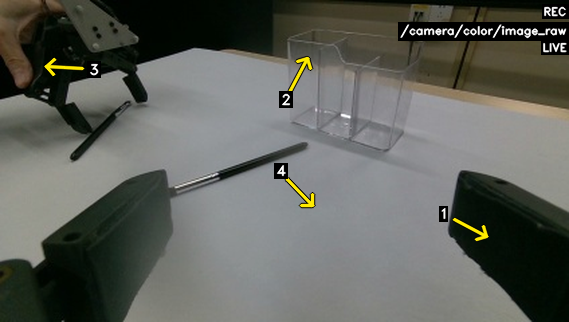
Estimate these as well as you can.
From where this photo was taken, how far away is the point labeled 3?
31.7 centimetres.
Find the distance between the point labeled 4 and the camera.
24.2 centimetres.
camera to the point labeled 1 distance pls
7.7 centimetres.
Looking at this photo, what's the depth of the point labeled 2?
30.5 centimetres.
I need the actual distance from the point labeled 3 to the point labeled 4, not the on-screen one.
32.6 centimetres.
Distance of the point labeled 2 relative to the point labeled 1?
26.2 centimetres.
